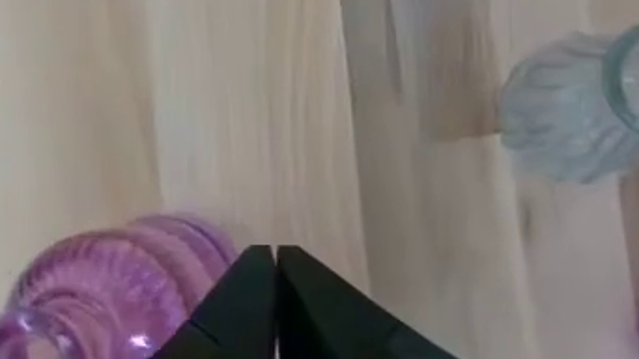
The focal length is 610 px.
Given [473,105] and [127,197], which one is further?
[473,105]

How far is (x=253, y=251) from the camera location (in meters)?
0.102

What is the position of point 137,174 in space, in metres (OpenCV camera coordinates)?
(-0.082, -0.002, 0.263)

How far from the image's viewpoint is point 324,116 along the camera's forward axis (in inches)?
10.29

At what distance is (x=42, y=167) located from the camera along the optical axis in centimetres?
26.4

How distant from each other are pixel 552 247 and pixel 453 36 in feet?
0.359

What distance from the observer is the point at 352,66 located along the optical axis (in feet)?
1.003

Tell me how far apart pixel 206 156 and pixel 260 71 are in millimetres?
44

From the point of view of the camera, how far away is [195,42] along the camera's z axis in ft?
0.864

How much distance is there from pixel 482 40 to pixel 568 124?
0.071 m

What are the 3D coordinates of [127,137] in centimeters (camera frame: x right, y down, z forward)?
(-8.7, -1.9, 26.4)

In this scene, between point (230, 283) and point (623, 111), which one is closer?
point (230, 283)

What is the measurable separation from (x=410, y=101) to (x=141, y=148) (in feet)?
0.432

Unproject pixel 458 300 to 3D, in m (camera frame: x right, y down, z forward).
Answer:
(0.064, 0.057, 0.301)

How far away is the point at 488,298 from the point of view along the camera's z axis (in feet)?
0.987

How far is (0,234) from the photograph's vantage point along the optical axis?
264 millimetres

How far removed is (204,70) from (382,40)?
9.3cm

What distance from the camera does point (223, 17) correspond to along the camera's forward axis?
263 mm

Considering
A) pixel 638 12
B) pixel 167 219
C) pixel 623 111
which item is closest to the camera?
pixel 623 111

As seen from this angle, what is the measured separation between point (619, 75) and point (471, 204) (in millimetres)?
118

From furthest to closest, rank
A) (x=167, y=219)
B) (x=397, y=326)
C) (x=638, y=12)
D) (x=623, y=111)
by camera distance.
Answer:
(x=638, y=12)
(x=167, y=219)
(x=623, y=111)
(x=397, y=326)

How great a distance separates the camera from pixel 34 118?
265mm

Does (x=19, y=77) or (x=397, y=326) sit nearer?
(x=397, y=326)
